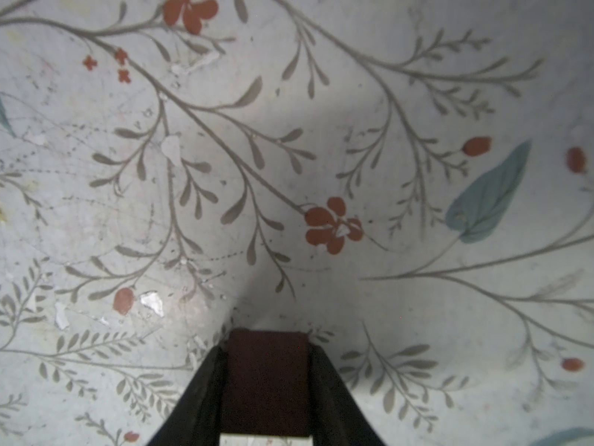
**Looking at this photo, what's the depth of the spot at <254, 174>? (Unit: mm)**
80 millimetres

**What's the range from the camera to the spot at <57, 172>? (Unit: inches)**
2.9 inches

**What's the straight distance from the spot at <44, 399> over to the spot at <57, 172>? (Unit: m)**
0.091 metres

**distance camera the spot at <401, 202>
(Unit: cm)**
8.6 centimetres

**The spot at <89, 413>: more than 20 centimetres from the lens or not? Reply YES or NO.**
NO

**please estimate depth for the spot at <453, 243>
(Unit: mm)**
91 millimetres

